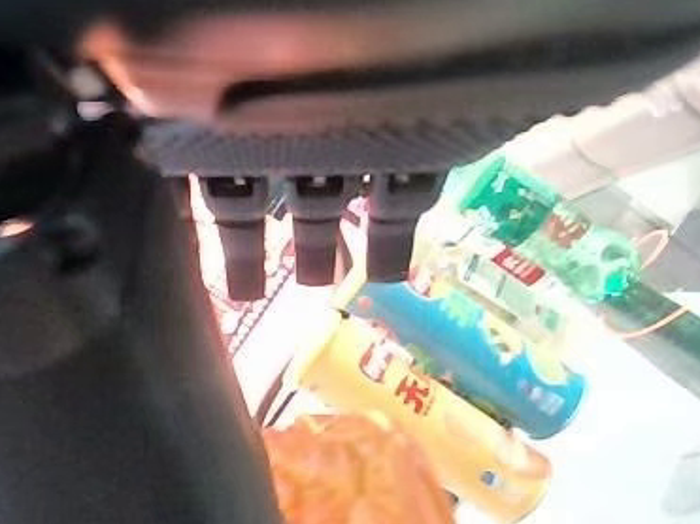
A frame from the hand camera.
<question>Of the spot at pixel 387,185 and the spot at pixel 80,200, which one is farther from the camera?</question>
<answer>The spot at pixel 387,185, by depth.</answer>
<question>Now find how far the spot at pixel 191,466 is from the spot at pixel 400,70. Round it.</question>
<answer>roughly 2 inches</answer>
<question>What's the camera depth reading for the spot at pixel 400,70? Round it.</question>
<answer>That's 2 inches.</answer>
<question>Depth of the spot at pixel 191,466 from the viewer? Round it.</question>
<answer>It's about 3 inches away.</answer>
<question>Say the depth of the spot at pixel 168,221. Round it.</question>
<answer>About 3 inches from the camera.</answer>
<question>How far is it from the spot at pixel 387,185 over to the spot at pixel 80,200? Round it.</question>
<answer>About 3 inches apart.</answer>
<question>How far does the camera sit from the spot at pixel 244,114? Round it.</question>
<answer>About 2 inches from the camera.</answer>
